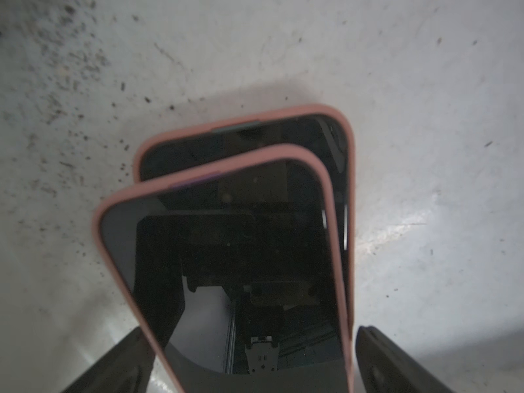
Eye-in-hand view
Looking at this frame, should the TCP go left to align with the pink-cased phone at 211,126?
a: Yes
b: No
a
wrist view, how much up or down to line the jaws with the pink-cased phone at 211,126?
a: 77 millimetres up
b: 77 millimetres down
a
Tell me the distance from the camera to the pink-cased phone at 211,126.
a: 118 millimetres
b: 74 millimetres
b
